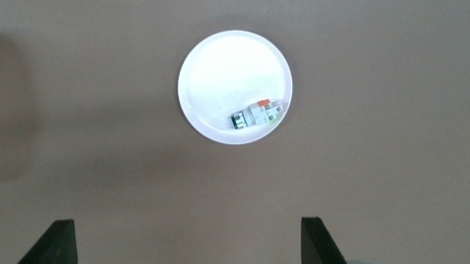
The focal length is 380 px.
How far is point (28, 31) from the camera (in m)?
0.627
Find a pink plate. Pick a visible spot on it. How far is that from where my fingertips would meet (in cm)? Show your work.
Where the fingertips would meet: at (188, 225), depth ≈ 16.4 cm
Pink plate: at (236, 81), depth ≈ 62.8 cm
Ahead = object depth - fingertip depth = 62.8 - 16.4 = 46.4 cm
Right of the fingertips ≈ 4.8 cm
Down from the fingertips ≈ -6.8 cm
Distance = √(ahead² + right² + down²) = √(46.4² + 4.8² + (-6.8)²) = 47.1 cm
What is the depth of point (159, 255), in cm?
67.3
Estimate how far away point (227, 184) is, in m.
0.655
